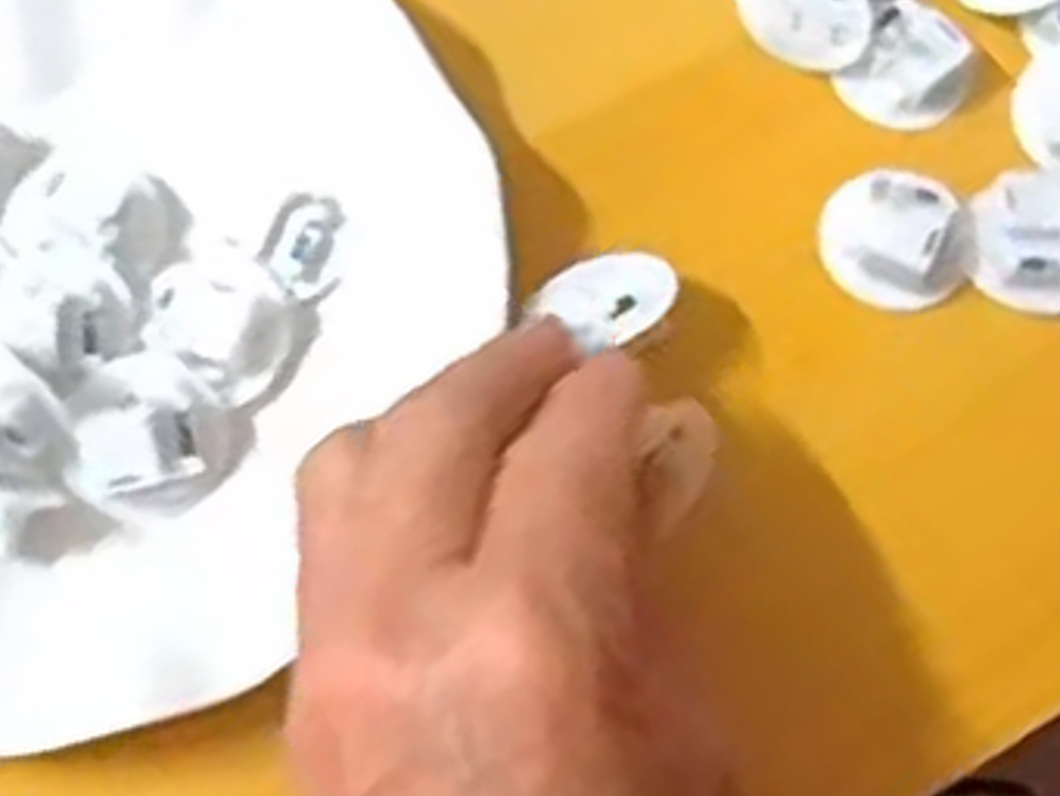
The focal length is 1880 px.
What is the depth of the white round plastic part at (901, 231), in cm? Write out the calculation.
Endpoints: (816, 242), (968, 242)
Actual span: about 3.3 cm
Span in the image = 968 - 816 = 152 px
Distance from the camera = focal length * actual span / span in the image = 1880 * 3.3 / 152 = 40.8 cm
